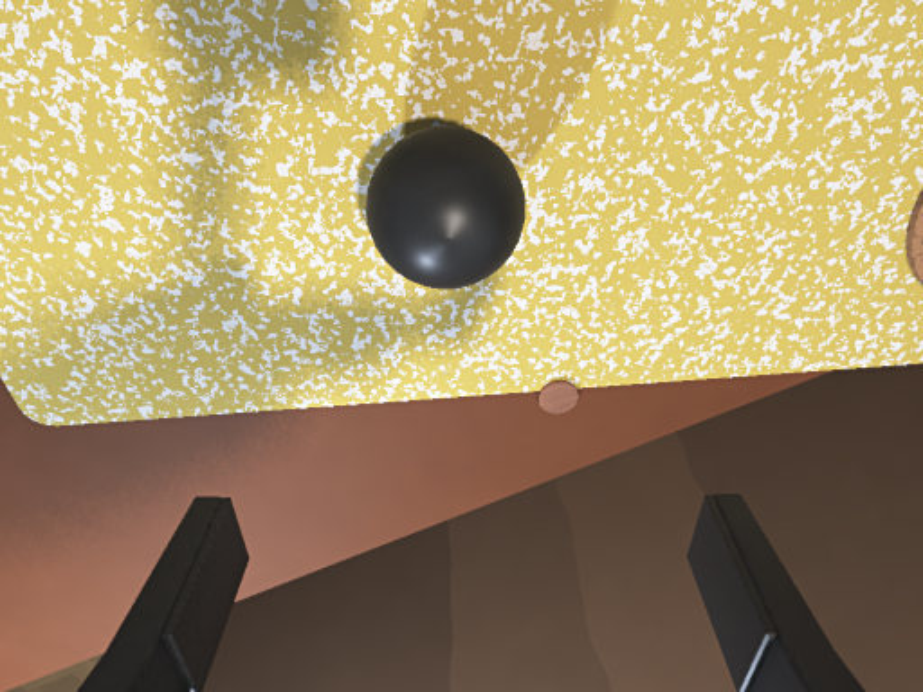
Please say distance from gripper finger tip until the ball at (x=446, y=208).

4.2 inches

Q: lateral offset of the coin at (x=557, y=397) from the end effector's fingertips.

1.8 inches to the right

What's the forward offset of the coin at (x=557, y=397) from the fingertips along the tool axis?

6.3 inches

Tell me the along-axis distance from the gripper's tips to the point at (x=590, y=310).

6.3 inches

I need to line up with the point at (x=217, y=437). How far sideways?

5.0 inches to the left

